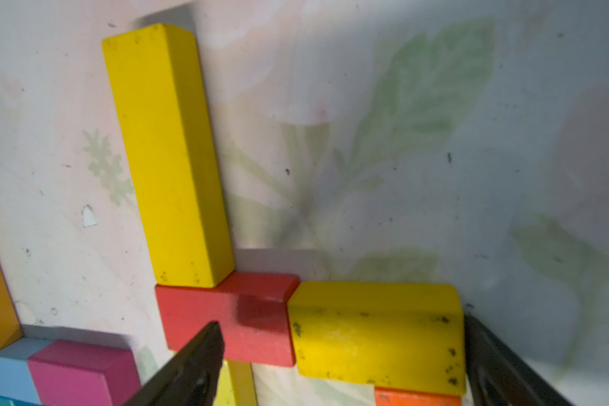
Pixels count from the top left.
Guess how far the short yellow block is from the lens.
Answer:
8.9 centimeters
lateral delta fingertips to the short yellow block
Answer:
1.5 centimeters to the right
